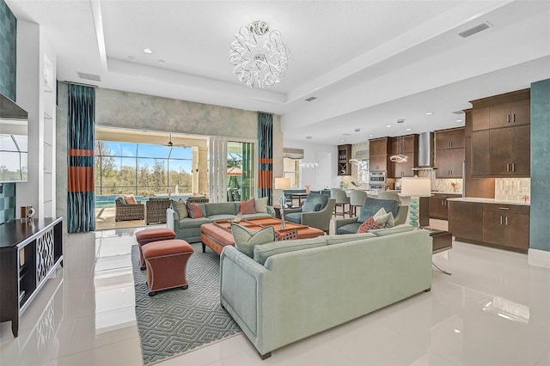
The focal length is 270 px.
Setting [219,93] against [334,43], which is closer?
[334,43]

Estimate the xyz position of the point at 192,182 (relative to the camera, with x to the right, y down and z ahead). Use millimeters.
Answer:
(-3835, -20, 12664)

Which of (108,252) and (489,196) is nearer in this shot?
(108,252)

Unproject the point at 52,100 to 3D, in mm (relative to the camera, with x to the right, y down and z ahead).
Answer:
(-3922, -1464, 4785)

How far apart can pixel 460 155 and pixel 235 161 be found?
6.87m

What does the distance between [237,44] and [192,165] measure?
907cm

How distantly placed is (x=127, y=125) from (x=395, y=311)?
6573mm

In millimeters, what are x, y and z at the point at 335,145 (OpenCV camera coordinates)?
(2848, -1757, 12742)

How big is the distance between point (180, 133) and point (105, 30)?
3.09 meters

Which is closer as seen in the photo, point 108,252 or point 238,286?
point 238,286

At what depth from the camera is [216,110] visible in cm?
761

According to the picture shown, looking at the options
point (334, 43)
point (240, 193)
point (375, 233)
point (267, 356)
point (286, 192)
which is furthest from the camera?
point (286, 192)

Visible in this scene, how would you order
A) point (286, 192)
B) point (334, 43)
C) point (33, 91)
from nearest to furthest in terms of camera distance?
1. point (33, 91)
2. point (334, 43)
3. point (286, 192)

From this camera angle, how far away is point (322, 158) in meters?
12.8

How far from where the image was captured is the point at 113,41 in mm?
4590

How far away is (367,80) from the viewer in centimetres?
554

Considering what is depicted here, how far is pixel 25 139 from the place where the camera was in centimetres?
343

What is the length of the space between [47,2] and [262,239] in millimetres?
3752

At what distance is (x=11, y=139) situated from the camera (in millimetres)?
3107

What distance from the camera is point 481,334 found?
89.2 inches

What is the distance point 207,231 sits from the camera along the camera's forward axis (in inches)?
176

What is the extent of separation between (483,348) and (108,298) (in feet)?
11.5

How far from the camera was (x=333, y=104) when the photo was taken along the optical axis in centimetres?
659
